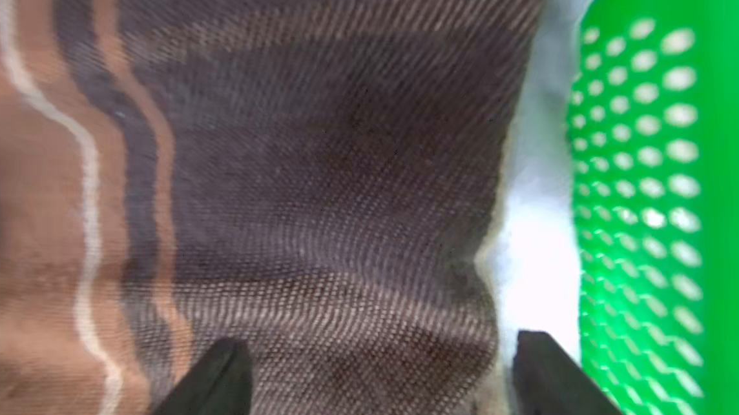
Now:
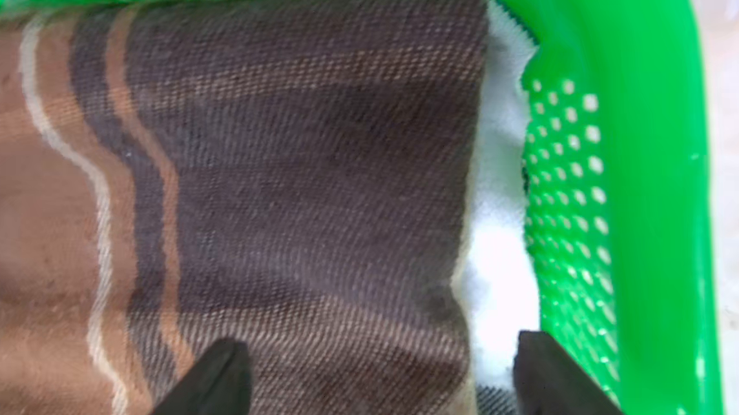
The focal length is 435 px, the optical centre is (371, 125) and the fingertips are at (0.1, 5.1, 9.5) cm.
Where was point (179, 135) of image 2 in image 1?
[179, 92]
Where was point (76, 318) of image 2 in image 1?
[64, 288]
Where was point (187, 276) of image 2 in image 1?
[185, 246]
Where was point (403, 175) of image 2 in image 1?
[431, 138]
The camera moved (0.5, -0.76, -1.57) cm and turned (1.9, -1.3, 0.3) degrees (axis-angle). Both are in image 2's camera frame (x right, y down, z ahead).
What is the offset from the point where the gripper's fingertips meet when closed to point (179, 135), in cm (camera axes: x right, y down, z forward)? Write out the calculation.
Match in image 1: (179, 92)
Lens distortion: small, but non-square pixels can throw off triangulation
Depth by eye ≈ 14.6 cm
Right of the camera = (x - centre x) × depth / focal length = (179 - 371) × 14.6 / 435 = -6.4 cm
Down from the camera = (y - centre y) × depth / focal length = (135 - 125) × 14.6 / 435 = 0.3 cm
Offset = (right, down, depth) - fingertips = (-6.4, 0.3, 14.6) - (0.1, 5.1, 9.5) = (-6.5, -4.8, 5.1) cm
Would closing now pinch that exact spot? no
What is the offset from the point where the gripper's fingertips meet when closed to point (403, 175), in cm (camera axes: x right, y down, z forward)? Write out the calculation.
Match in image 1: (431, 138)
Lens distortion: small, but non-square pixels can throw off triangulation
Depth by eye ≈ 13.4 cm
Right of the camera = (x - centre x) × depth / focal length = (403 - 371) × 13.4 / 435 = 1.0 cm
Down from the camera = (y - centre y) × depth / focal length = (175 - 125) × 13.4 / 435 = 1.5 cm
Offset = (right, down, depth) - fingertips = (1.0, 1.5, 13.4) - (0.1, 5.1, 9.5) = (0.9, -3.6, 3.9) cm
Would closing now pinch that exact spot? no
